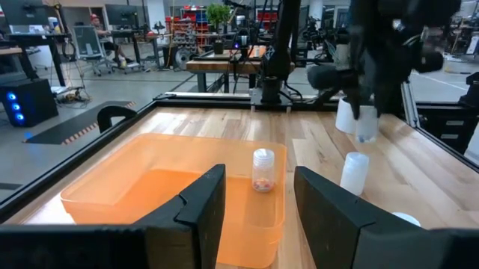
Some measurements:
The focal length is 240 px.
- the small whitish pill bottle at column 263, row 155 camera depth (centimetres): 36.6
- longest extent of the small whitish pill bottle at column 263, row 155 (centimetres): 6.7
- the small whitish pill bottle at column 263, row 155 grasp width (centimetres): 3.3
